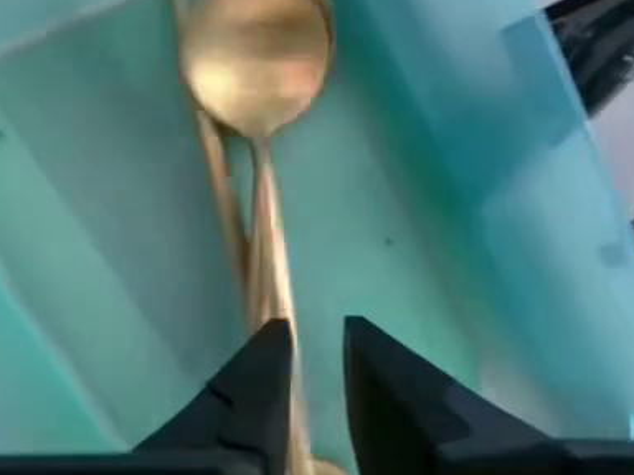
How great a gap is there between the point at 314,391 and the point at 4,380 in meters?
0.09

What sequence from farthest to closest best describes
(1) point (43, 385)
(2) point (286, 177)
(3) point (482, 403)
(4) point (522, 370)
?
(4) point (522, 370), (2) point (286, 177), (1) point (43, 385), (3) point (482, 403)

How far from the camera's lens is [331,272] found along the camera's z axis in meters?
0.16

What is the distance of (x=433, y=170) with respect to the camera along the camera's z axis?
16.9cm

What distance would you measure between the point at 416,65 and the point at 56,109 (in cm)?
9.9

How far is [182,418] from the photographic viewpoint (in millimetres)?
63

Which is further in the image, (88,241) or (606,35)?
(606,35)

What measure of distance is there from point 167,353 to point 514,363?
0.11 m

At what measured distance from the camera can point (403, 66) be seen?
15.9 centimetres

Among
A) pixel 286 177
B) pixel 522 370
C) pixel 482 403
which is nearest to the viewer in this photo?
pixel 482 403

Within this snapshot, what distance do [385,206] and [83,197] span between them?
0.289ft

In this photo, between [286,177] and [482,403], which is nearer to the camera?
[482,403]

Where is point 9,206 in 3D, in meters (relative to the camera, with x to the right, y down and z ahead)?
(-0.077, -0.008, 0.128)

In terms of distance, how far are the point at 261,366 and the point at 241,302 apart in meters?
0.07

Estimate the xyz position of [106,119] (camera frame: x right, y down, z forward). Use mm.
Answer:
(-56, -31, 138)

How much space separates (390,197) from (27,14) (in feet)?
0.37

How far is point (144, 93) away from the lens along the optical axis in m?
0.14

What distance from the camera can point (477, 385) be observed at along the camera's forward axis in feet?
0.59

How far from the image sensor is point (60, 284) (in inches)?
5.21

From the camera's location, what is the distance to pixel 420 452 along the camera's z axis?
0.212 ft

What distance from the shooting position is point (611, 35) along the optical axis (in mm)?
159

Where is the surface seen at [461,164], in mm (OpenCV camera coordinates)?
(41, -21, 160)

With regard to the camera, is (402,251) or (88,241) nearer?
(88,241)
